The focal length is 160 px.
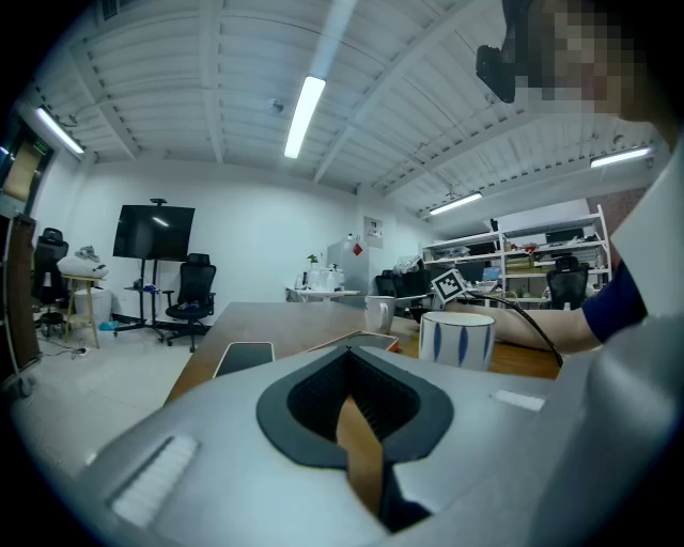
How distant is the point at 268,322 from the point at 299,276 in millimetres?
1634

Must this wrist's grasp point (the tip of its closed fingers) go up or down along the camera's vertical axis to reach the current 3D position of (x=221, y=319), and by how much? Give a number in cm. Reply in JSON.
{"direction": "down", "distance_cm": 8.9}

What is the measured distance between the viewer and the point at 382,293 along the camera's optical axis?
2798mm

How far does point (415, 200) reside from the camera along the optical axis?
359.2cm

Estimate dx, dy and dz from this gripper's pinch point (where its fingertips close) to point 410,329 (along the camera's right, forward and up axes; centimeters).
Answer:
(18.0, 31.0, -11.5)

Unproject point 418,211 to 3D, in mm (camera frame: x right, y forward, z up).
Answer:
(2036, 4060, 1613)

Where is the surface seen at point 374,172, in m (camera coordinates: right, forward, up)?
(0.586, 2.801, 1.868)

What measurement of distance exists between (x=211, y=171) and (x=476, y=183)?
492.2 cm

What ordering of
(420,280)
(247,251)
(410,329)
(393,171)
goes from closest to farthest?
(410,329)
(420,280)
(247,251)
(393,171)

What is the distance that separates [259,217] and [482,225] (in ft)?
16.127

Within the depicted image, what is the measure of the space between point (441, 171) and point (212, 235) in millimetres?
4029

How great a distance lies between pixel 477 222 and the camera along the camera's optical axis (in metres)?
3.193

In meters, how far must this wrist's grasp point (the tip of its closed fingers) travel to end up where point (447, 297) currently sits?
0.337

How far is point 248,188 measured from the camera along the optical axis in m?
2.310

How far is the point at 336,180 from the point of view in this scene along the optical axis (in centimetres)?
311.4

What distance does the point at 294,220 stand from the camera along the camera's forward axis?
2651 millimetres

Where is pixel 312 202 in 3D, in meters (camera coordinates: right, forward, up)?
(-0.579, 2.826, 1.244)

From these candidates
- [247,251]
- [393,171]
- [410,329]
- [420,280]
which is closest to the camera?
[410,329]

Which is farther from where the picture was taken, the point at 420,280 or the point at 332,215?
the point at 332,215

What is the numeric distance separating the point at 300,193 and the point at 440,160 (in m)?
2.437

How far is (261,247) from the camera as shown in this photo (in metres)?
2.378

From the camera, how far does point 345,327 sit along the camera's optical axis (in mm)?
439

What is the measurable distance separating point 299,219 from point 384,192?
198.8 cm

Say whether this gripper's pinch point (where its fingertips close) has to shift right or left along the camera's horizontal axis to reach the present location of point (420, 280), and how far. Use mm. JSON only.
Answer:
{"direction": "right", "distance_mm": 938}

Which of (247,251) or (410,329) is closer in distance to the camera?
(410,329)

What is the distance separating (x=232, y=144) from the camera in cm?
189.9

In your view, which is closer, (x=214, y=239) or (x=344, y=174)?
(x=214, y=239)
